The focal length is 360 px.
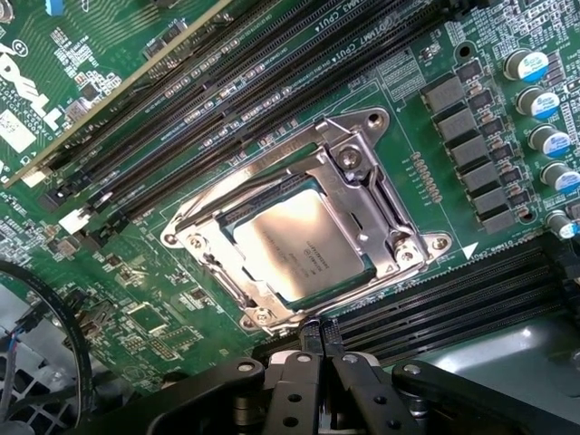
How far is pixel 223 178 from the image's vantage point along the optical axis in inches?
5.24

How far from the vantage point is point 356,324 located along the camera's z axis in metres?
0.16

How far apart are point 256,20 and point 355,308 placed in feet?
0.40

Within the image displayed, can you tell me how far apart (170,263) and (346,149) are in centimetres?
9.2

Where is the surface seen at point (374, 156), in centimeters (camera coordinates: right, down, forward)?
(2.9, -2.2, 12.2)

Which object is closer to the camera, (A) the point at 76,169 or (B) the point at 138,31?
(B) the point at 138,31

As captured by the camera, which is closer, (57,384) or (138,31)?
(138,31)

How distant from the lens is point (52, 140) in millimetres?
133

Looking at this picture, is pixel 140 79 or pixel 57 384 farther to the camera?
pixel 57 384

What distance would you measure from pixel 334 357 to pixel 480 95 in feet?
0.31

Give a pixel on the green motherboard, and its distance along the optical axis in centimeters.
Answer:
[181,299], 16.9 centimeters

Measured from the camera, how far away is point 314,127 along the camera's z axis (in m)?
0.12

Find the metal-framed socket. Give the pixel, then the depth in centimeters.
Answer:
(362, 168), 12.3 centimeters

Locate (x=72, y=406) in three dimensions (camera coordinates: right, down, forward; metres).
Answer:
(-0.145, 0.124, 0.235)

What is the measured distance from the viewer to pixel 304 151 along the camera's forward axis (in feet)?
0.41

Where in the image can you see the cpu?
(304,246)

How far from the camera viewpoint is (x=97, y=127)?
0.12m

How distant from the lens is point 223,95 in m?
0.12

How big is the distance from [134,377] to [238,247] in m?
0.12

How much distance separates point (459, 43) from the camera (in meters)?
0.10
